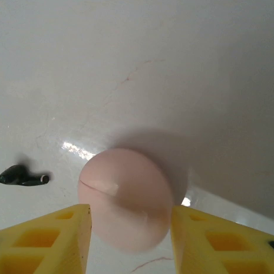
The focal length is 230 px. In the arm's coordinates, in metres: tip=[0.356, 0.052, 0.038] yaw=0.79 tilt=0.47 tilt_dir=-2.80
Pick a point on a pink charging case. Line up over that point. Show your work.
Pink charging case: pixel (126, 198)
Spot straight below the gripper: (134, 210)
Offset right in the image ≈ -0.005 m
Offset up in the image ≈ 0.005 m
Image right, in the arm's axes = (cos(yaw), sin(yaw)) = (cos(0.79), sin(0.79)) = (0.704, 0.710)
Image up, in the arm's axes = (-sin(yaw), cos(yaw)) = (-0.710, 0.704)
Move = offset right × image right + offset up × image up = -0.005 × (0.704, 0.710) + 0.005 × (-0.710, 0.704) = (-0.007, 0.000) m
New position = tip + move = (0.356, 0.052) + (-0.007, 0.000) = (0.349, 0.052) m
Length of the move = √((-0.007)² + 0.000²) = 0.007 m
Lined up before the move (within 0.02 m)? 0.007 < 0.02, so yes
